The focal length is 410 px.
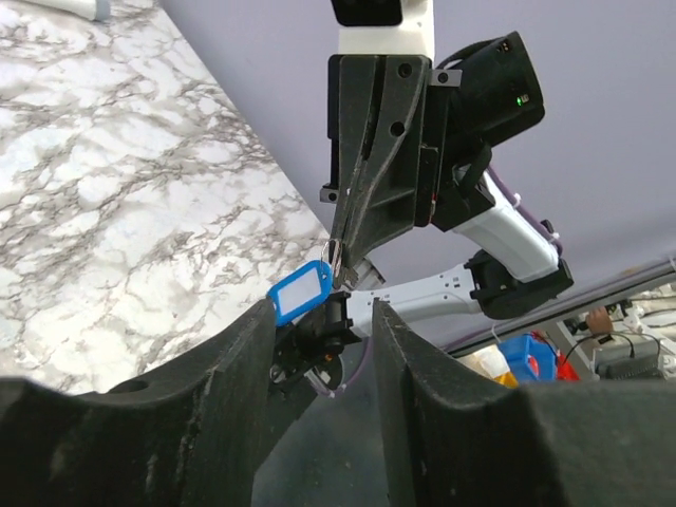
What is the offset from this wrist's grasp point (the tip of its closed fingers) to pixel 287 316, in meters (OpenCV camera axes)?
(-0.021, 0.011, 0.063)

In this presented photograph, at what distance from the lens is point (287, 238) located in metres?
0.850

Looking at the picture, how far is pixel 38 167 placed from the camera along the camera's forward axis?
577mm

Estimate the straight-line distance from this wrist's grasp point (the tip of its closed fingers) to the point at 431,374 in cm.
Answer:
7.2

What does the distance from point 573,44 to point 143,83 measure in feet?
2.438

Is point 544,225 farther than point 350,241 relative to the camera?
Yes

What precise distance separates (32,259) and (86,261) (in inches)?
2.39

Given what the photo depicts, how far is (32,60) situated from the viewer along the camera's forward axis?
2.103 ft

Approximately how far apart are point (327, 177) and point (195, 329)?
0.463 m

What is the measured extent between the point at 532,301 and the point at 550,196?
0.944ft

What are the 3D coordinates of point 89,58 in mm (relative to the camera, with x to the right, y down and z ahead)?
(-439, -349, 714)

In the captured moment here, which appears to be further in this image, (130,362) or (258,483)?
(258,483)

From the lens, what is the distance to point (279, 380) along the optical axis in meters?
0.677

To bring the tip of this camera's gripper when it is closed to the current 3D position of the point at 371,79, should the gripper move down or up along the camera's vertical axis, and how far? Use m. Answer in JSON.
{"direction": "up", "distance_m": 0.120}

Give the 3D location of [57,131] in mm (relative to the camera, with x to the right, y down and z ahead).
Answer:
(-428, -192, 618)

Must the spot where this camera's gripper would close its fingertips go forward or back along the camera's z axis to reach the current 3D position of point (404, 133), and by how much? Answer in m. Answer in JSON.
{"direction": "forward", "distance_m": 0.076}

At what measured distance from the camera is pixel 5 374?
45.7cm

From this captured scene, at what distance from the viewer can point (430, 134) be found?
0.259 m

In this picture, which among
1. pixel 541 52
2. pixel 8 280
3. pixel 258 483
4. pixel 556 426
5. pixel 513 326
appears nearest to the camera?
pixel 556 426

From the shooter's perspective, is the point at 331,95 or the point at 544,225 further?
the point at 544,225

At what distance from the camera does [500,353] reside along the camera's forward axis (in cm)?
105.3

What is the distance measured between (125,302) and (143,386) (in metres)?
0.571

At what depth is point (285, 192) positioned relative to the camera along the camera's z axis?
0.906 m

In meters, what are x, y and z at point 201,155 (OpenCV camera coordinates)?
(-0.267, -0.197, 0.789)

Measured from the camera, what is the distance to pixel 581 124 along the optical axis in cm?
67.2

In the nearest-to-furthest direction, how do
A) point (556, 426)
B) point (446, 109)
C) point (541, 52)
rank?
1. point (556, 426)
2. point (446, 109)
3. point (541, 52)
